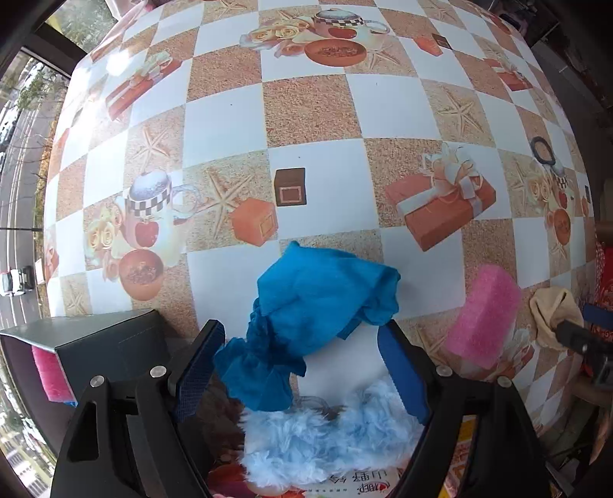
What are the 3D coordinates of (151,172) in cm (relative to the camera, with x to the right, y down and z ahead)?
(-11.9, -7.1, 15.1)

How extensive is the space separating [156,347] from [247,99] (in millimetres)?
199

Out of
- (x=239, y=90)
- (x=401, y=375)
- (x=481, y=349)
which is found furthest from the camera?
(x=239, y=90)

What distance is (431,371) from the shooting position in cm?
7.1

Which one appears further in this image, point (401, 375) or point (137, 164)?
point (137, 164)

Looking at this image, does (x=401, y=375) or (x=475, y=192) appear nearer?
(x=401, y=375)

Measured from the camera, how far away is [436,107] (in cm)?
13.7

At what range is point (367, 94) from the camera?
0.14 metres

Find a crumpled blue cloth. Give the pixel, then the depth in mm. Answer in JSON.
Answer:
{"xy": [318, 318], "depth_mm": 110}

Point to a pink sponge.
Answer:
(50, 372)

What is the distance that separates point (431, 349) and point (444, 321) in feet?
0.08

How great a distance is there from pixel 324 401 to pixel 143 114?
0.29m

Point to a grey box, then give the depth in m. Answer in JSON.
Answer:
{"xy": [111, 345], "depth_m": 0.099}

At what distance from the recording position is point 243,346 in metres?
0.10

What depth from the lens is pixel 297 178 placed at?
0.15 m

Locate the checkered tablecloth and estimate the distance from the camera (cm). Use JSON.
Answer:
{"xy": [314, 115], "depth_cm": 14.3}

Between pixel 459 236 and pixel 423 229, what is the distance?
1.28 inches

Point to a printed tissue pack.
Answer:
[345,487]

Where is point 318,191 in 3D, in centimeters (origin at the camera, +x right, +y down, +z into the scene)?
(1.1, -4.5, 14.6)

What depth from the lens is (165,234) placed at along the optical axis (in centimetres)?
15.3

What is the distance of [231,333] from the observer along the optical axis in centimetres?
15.4

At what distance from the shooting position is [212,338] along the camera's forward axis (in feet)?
0.33
